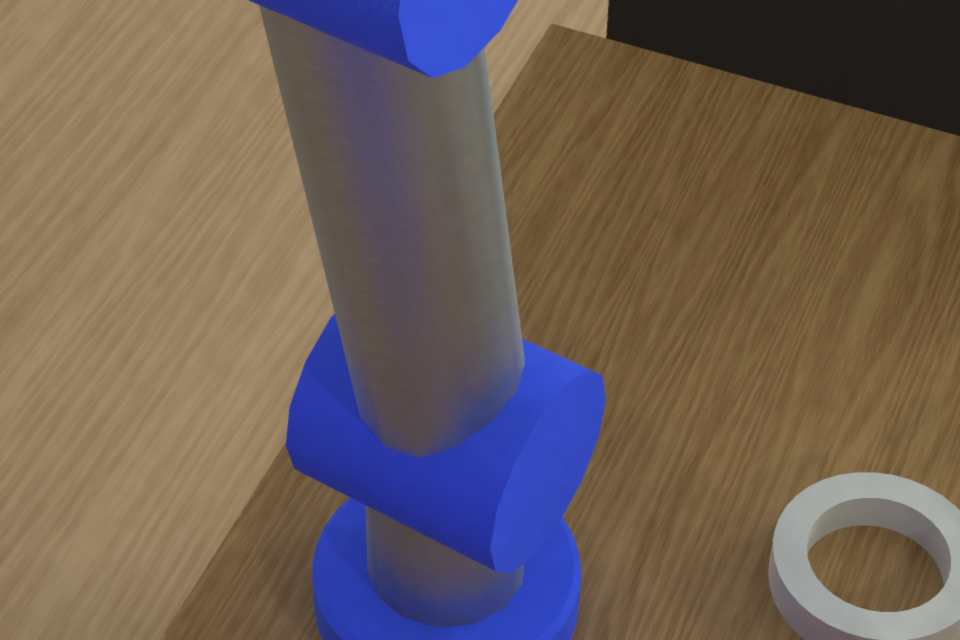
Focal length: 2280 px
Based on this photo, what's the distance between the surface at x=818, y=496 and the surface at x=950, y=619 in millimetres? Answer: 100
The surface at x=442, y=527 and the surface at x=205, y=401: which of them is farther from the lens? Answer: surface at x=205, y=401
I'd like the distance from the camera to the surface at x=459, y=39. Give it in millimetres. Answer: 796
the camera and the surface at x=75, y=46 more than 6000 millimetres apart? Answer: no
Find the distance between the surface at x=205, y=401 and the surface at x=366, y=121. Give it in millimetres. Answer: 1534
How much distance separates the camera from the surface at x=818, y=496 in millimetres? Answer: 1229
